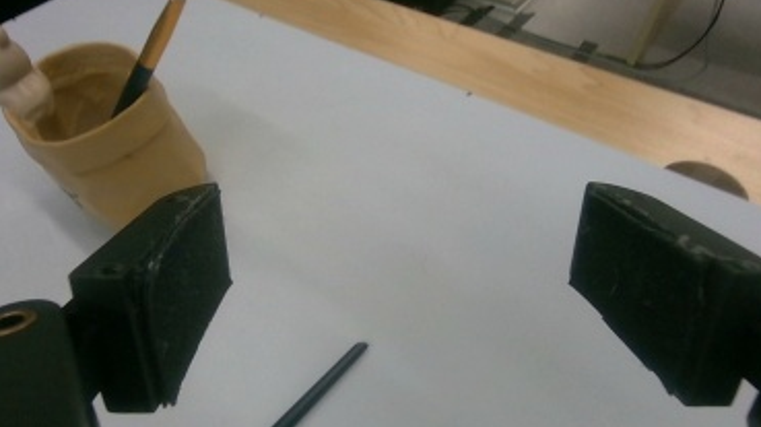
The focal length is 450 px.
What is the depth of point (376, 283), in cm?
22.6
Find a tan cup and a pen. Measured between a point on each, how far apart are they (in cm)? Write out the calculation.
Tan cup: pixel (124, 159), depth ~ 21.0 cm
Pen: pixel (163, 27), depth ~ 18.0 cm
Gap across the image ~ 5.9 cm
Depth gap = 21.0 - 18.0 = 3.0 cm
Straight-line distance = sqrt(gap across the image**2 + depth gap**2) = sqrt(5.9**2 + 3.0**2) = 6.6 cm
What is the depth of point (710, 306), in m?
0.07
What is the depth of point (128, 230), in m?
0.08
